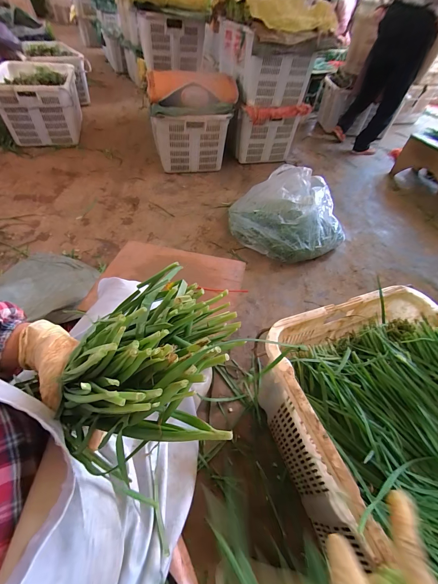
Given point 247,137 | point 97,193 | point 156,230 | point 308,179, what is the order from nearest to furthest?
point 308,179 < point 156,230 < point 97,193 < point 247,137

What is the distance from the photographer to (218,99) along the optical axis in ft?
4.515

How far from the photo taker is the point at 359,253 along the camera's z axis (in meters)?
1.266

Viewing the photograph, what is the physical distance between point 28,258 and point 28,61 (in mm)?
1508

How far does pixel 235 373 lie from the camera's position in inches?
33.86

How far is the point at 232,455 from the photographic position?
0.711 metres

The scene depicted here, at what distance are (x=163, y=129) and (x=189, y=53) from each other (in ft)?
1.966

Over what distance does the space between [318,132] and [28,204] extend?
2.090m

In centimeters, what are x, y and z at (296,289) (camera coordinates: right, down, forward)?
(32.5, -1.1, 109.7)

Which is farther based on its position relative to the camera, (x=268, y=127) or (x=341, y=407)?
(x=268, y=127)

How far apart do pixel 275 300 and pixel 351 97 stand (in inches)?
74.27

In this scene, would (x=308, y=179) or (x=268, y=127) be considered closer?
(x=308, y=179)

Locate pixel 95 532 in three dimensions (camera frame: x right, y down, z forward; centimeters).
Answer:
(-12.9, 25.1, 27.5)

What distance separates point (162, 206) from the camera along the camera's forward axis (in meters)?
1.401

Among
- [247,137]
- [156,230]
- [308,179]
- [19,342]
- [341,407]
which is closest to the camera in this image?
[19,342]

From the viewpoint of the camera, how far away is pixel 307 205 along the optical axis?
3.745 feet

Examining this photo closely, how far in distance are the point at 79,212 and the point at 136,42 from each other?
1722 mm

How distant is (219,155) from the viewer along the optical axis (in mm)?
1581

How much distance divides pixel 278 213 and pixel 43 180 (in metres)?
1.272

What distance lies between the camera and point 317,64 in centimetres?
214.7

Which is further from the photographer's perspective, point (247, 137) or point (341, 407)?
point (247, 137)

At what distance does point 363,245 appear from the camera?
129.3 centimetres

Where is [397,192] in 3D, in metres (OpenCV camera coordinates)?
(1.106, -0.617, 1.624)
